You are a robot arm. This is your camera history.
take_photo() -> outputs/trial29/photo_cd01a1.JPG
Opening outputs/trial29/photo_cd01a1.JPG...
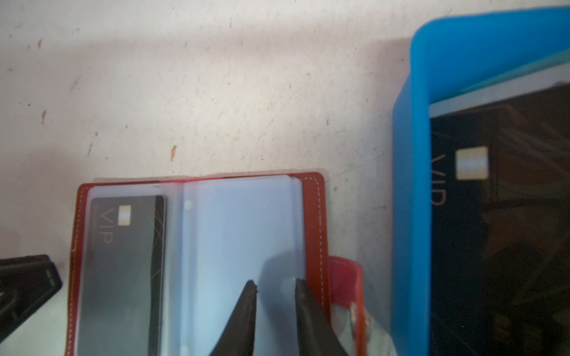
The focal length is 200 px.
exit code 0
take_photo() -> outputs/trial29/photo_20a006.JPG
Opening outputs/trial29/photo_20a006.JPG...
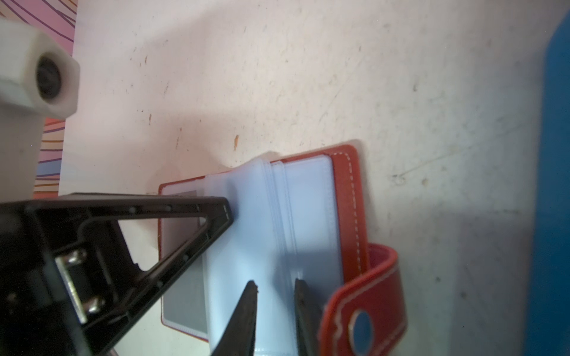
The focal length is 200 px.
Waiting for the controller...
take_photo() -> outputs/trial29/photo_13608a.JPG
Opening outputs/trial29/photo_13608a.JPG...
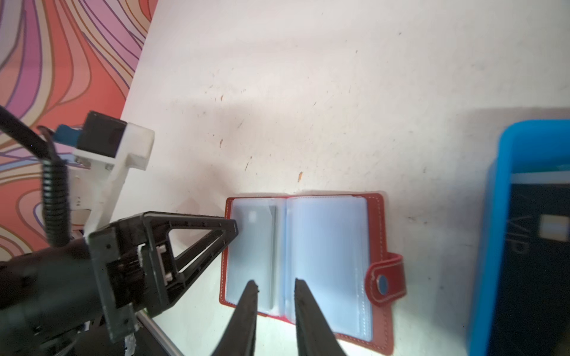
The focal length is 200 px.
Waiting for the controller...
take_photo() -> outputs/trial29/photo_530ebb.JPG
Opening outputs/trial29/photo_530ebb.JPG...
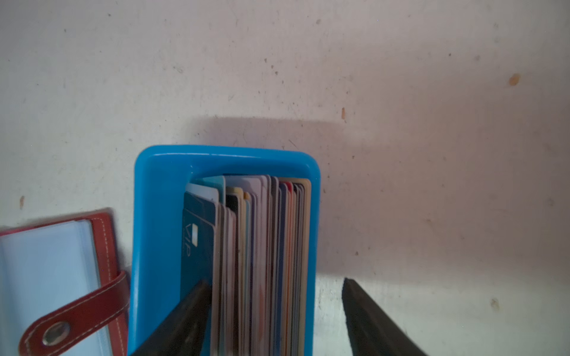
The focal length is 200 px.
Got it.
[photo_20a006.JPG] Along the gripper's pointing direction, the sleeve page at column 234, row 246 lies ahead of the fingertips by 2.8 centimetres.
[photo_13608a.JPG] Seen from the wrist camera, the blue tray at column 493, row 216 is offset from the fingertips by 10.9 centimetres right.
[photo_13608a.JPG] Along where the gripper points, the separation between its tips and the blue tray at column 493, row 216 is 1.7 centimetres.
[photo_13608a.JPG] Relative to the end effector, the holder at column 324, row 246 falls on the right.
